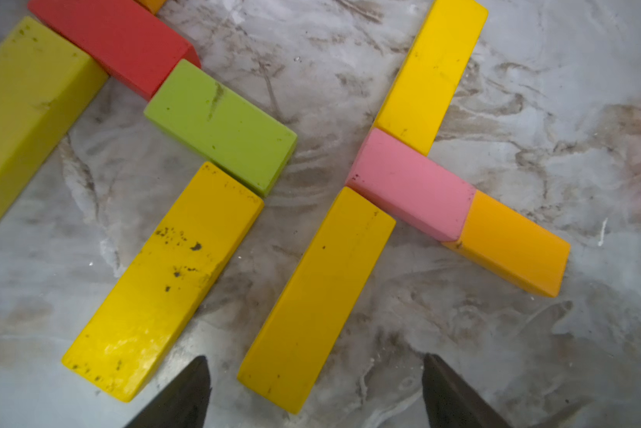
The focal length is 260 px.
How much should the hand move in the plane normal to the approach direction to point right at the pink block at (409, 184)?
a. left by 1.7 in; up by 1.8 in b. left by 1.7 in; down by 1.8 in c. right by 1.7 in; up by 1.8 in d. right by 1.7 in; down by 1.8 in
c.

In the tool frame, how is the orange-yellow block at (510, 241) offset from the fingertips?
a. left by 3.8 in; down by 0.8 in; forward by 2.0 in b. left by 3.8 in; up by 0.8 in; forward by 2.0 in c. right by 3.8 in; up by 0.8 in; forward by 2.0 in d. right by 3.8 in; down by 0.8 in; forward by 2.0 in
c.

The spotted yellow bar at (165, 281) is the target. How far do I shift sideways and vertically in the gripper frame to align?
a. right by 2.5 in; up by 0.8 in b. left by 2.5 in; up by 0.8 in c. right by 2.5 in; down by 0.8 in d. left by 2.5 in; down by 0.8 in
b.

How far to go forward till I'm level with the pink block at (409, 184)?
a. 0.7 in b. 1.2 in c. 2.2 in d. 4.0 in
c.

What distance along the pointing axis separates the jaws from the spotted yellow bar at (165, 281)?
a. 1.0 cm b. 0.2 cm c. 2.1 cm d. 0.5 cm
c.

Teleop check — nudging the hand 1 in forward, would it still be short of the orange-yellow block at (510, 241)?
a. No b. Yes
b.

